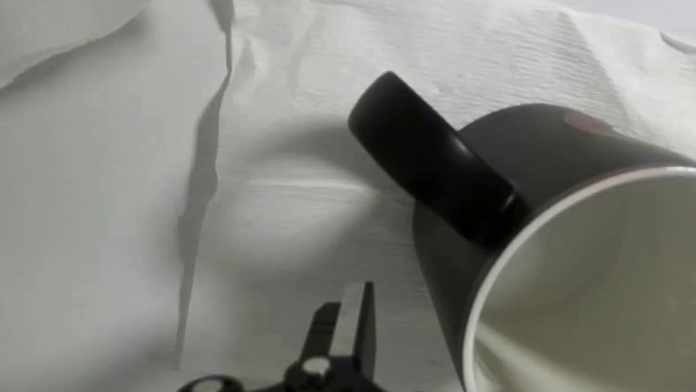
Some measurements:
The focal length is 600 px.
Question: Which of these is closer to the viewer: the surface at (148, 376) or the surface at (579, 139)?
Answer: The surface at (579, 139) is in front.

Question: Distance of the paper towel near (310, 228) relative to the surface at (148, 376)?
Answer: About 88 millimeters, straight-line.

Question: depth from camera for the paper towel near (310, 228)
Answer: Approximately 218 millimeters.

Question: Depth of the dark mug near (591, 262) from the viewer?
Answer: It's 224 millimeters away.

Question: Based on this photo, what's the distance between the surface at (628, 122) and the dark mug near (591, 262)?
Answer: Looks like 55 millimeters.

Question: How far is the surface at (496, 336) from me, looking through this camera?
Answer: The surface at (496, 336) sits about 213 millimeters away.

